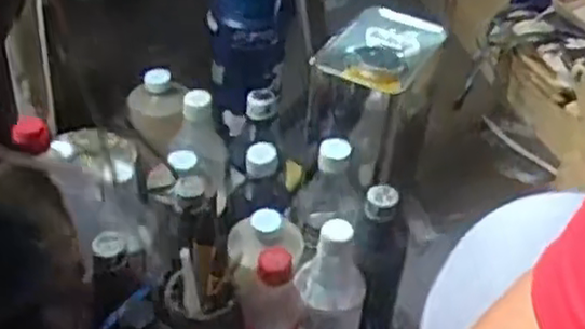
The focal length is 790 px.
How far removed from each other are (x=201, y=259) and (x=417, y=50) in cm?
35.6

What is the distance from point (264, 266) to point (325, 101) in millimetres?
298

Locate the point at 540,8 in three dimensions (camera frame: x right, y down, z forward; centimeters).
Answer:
(34.7, -22.0, 110.4)

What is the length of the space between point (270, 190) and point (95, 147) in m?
0.266

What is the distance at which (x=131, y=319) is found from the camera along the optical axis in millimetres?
635

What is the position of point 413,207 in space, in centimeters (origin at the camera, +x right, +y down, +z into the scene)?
(15.0, 5.3, 97.8)

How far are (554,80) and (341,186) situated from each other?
1.099 ft

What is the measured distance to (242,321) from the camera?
2.349ft

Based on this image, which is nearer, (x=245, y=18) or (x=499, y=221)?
(x=499, y=221)

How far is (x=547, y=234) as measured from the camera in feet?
1.338

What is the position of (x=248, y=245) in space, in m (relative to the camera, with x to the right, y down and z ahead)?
(-0.041, 0.076, 0.742)

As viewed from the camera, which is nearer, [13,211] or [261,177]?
[13,211]

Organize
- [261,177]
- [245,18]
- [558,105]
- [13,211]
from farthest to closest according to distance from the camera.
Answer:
[558,105] > [245,18] > [261,177] > [13,211]

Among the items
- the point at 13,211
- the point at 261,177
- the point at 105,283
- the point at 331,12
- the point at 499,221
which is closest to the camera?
the point at 499,221

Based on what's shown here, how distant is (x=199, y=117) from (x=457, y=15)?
55.9 centimetres

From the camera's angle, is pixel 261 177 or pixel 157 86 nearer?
pixel 261 177

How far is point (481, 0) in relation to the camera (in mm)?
1228

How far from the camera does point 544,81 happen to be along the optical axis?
1.002m

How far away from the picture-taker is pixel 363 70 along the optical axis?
821 millimetres

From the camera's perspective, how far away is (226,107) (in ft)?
3.125

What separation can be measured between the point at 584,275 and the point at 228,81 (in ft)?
2.419

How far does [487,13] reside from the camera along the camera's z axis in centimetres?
125.6

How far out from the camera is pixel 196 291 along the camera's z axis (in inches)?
28.19
